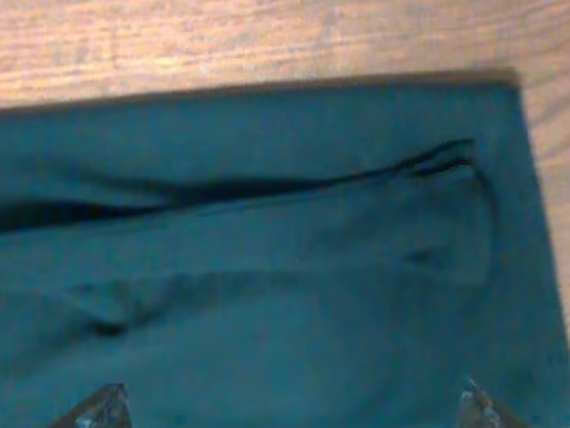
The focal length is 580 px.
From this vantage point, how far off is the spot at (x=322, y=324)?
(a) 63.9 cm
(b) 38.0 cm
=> (b)
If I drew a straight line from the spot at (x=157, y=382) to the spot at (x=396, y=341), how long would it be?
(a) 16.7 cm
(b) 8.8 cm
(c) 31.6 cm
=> (a)
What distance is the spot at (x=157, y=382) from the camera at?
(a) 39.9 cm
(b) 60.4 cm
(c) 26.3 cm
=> (a)
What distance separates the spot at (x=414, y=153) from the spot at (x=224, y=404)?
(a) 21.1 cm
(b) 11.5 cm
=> (a)
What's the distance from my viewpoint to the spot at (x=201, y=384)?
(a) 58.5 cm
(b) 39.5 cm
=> (b)
